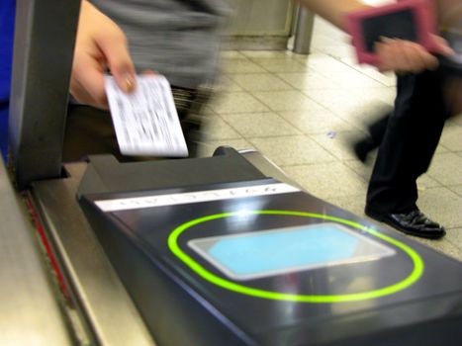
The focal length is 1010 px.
The black leather shoe at pixel (411,223) appears at a camera distance of 2755 millimeters.
The surface at (199,91) appears at a camera distance of 1446 millimeters.
The surface at (41,127) is at a depth of 1072 millimeters.
Looking at the surface at (305,227) and the surface at (351,23), the one further back is the surface at (351,23).
The distance separating the surface at (351,23) and the black leather shoe at pixel (411,223) is roughly 1689 millimeters.
